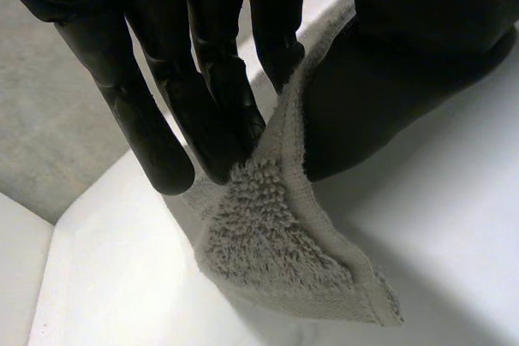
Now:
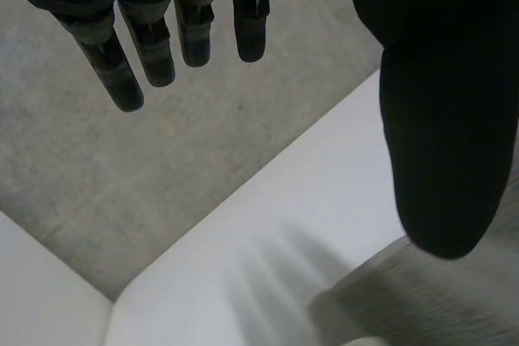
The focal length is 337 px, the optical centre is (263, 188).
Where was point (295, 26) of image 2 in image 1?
out of view
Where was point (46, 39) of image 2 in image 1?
out of view
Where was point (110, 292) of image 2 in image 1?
[50, 217]
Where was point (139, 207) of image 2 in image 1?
[67, 145]
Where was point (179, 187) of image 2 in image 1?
[102, 127]
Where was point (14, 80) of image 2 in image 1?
out of view
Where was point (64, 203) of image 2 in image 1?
out of view
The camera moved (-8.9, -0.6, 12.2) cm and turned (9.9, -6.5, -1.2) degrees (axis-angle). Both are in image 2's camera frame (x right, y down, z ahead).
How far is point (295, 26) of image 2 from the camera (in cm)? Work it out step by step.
Same point in image 1: out of view, so can't triangulate
Estimated depth ≈ 53.5 cm
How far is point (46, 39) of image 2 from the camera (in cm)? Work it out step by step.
Same point in image 1: out of view, so can't triangulate
Estimated depth ≈ 44.5 cm
